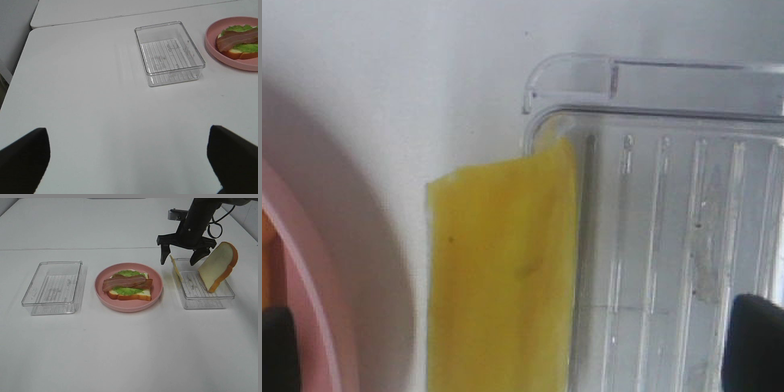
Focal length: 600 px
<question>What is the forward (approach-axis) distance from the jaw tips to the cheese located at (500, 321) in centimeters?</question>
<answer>1.1 centimeters</answer>
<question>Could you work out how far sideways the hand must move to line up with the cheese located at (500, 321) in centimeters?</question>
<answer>0.1 centimeters to the left</answer>
